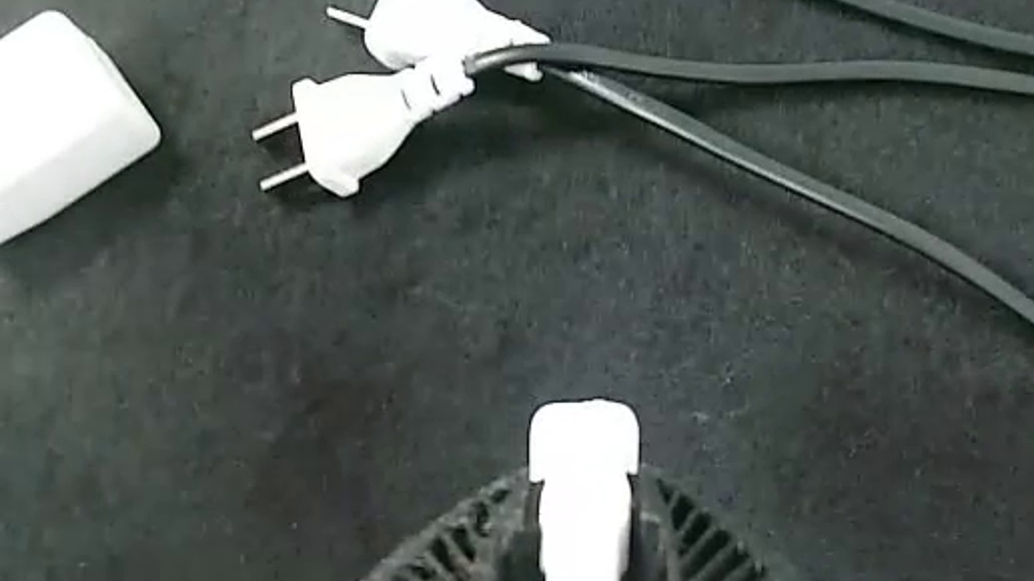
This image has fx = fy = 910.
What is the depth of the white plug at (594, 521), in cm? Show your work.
Physical size ≈ 1.3 cm
Endpoints: (538, 524), (632, 520)
Size in pixels = √((632 - 538)² + (524 - 520)²) = 94 px
Distance from the camera = focal length × physical size / size in pixels = 910 × 1.3 / 94 = 12.6 cm
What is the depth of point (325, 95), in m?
0.195
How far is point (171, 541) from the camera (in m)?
0.197
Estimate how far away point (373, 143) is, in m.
0.192
